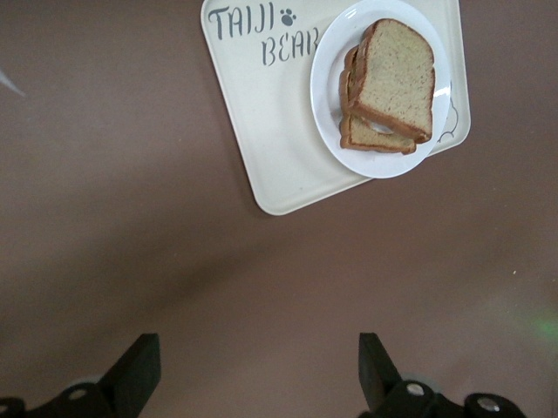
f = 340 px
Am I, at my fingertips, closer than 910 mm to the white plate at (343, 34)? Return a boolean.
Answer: True
